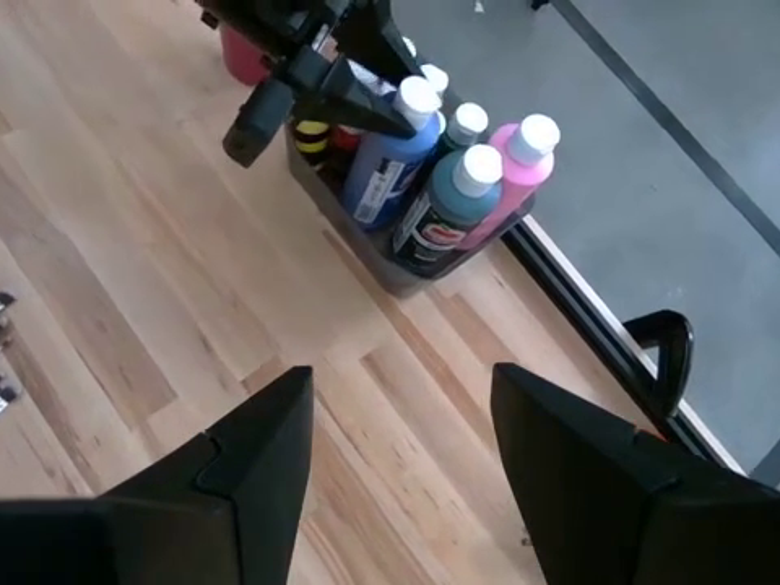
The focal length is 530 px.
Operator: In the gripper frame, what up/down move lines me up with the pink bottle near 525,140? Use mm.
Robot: 30 mm up
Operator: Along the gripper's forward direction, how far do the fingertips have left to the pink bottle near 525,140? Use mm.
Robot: 264 mm
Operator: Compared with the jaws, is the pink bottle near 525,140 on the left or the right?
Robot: Right
